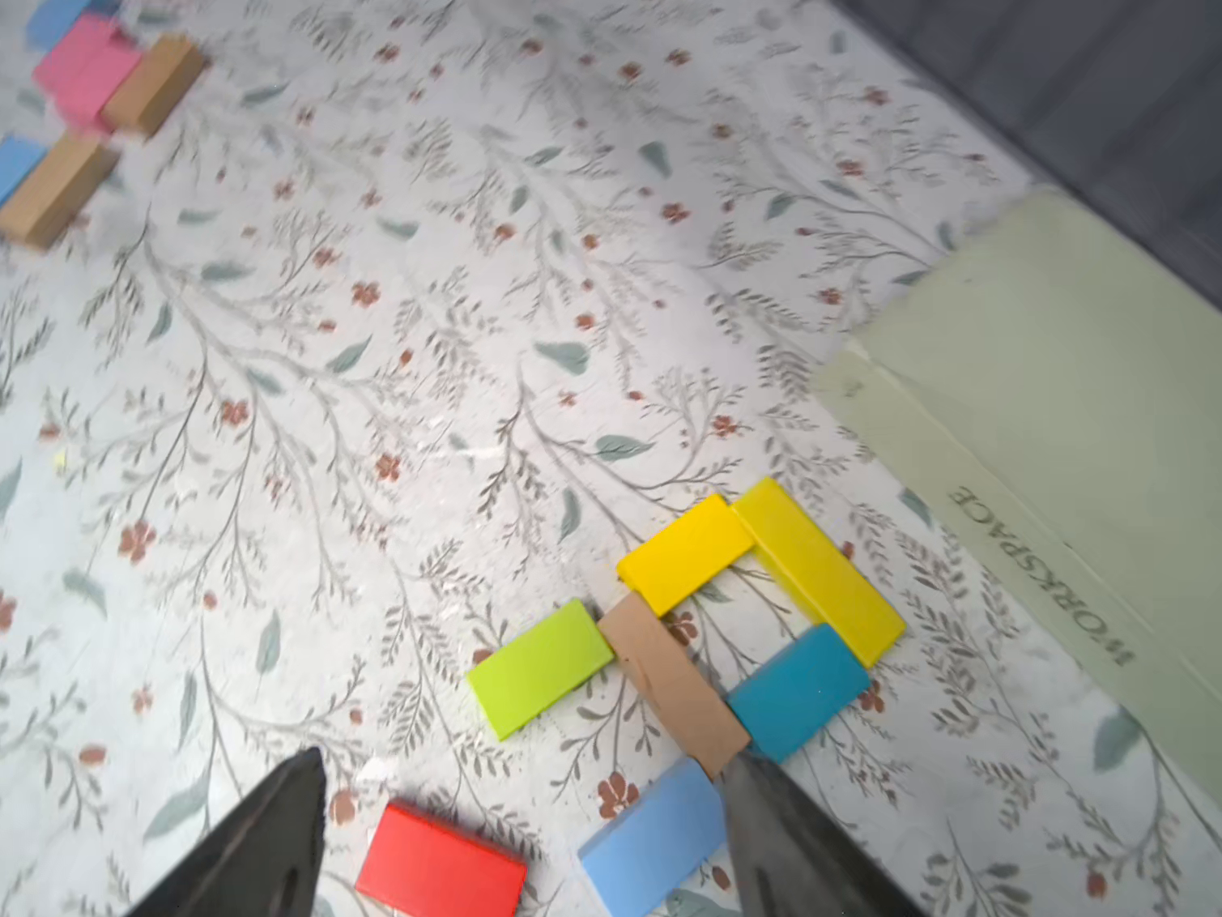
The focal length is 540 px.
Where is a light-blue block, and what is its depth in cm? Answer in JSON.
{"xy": [662, 838], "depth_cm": 21.9}
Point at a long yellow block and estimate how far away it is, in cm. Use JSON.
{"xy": [808, 565], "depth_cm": 26.3}
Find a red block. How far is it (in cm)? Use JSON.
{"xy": [440, 876], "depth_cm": 21.1}
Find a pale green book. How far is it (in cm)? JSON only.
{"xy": [1110, 440], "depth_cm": 26.5}
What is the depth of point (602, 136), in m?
0.375
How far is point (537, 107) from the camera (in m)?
0.381
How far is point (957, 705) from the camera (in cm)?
25.8
